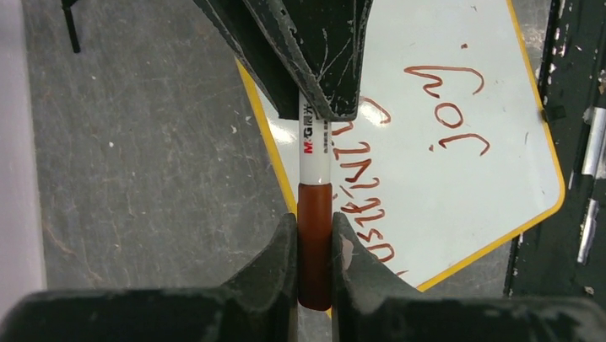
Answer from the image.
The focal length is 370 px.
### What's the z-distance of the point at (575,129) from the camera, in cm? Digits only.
36.4

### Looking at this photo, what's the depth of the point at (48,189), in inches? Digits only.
23.6

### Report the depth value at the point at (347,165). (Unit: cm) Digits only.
27.3

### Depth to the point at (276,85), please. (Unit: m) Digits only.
0.107

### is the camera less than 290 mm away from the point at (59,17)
nope

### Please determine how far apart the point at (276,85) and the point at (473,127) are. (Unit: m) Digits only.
0.265

